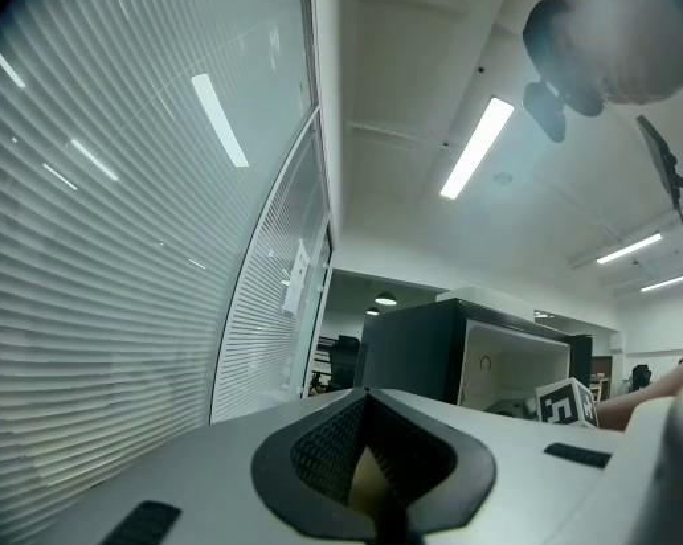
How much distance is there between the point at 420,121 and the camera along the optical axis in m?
1.901

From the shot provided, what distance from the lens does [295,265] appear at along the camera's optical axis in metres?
1.314

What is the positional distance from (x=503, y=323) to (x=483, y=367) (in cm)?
31.4

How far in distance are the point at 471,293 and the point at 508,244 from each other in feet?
12.431

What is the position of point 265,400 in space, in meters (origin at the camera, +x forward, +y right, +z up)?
(1.052, -0.482, -0.762)

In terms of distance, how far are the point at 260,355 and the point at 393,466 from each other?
103.9 centimetres

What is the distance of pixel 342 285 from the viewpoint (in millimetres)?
3622

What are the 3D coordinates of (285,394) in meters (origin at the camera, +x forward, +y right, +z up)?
(1.444, -0.480, -0.983)

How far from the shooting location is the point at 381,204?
3.146 metres

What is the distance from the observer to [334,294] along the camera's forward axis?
11.744ft

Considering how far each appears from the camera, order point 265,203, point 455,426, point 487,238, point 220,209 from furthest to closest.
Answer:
1. point 487,238
2. point 265,203
3. point 220,209
4. point 455,426

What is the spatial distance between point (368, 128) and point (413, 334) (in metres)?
2.603

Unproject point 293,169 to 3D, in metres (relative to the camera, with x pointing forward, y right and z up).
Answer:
(1.025, -0.265, 0.551)

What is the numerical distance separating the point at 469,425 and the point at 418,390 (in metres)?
0.203

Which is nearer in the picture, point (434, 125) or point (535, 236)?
point (434, 125)

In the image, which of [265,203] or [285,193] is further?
[285,193]

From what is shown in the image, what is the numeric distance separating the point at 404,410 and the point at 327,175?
1.752 metres

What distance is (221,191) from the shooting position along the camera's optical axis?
54.8cm

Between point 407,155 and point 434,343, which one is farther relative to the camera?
point 407,155

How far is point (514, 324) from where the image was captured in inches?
8.95

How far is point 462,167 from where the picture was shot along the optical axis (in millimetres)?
1623

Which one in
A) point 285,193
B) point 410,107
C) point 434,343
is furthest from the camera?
point 410,107

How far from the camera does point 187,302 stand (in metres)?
0.481
